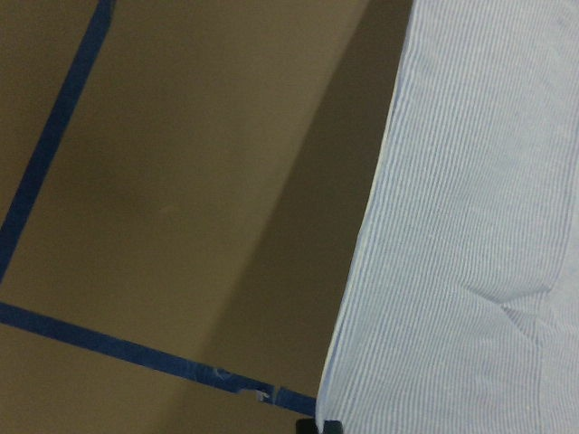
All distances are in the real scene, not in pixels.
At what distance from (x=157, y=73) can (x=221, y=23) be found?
1.73 inches

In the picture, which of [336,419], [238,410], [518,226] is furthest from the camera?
[518,226]

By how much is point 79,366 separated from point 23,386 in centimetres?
2.7

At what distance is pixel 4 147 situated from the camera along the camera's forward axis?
0.208 m

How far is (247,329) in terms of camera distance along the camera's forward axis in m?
0.227

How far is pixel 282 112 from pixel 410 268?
0.113 m

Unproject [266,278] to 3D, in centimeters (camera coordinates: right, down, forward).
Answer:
(-1.3, 3.2, 22.9)

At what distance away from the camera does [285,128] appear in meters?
0.233

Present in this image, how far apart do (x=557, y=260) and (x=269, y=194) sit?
18.1 centimetres

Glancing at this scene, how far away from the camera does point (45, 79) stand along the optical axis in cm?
21.2

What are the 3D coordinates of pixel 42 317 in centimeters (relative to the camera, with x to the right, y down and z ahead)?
(-12.4, 4.9, 21.0)

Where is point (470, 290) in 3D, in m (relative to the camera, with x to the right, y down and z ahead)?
(0.105, 0.041, 0.244)

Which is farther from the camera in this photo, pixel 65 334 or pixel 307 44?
pixel 307 44

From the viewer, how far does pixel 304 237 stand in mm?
233

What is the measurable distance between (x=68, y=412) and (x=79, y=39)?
0.189 m

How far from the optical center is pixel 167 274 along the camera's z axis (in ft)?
0.723

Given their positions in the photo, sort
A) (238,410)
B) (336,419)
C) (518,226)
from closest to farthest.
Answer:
(336,419)
(238,410)
(518,226)

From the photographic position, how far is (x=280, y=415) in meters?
0.227

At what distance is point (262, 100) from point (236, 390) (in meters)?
0.157

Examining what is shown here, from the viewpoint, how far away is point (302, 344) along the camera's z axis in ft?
0.758

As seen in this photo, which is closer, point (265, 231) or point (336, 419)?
point (336, 419)

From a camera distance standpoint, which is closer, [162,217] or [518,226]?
[162,217]

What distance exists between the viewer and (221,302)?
225 millimetres
